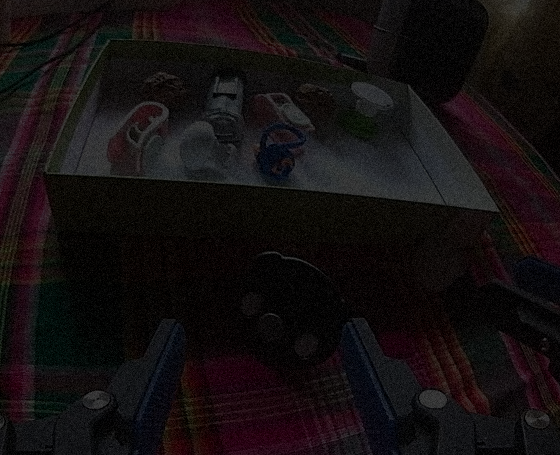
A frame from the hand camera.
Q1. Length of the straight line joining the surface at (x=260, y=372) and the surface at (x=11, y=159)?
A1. 17.8cm.

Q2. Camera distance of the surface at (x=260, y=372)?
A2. 13.6cm.

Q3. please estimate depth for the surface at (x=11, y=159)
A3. 16.9cm.

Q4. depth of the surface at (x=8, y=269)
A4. 13.0cm.

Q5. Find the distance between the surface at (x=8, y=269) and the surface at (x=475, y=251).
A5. 26.5cm.

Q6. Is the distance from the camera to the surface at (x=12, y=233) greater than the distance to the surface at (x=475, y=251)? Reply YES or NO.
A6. NO.

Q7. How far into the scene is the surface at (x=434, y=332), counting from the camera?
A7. 17.1cm.

